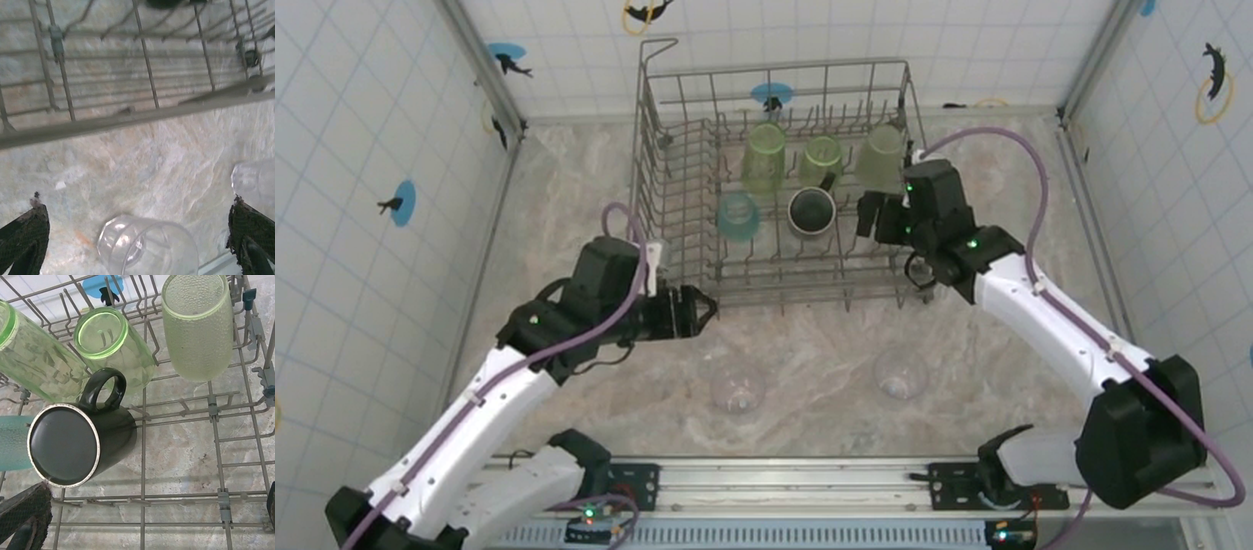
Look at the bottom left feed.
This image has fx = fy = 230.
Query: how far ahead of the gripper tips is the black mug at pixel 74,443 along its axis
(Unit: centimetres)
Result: 10
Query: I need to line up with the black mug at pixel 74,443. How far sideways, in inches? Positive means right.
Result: -3
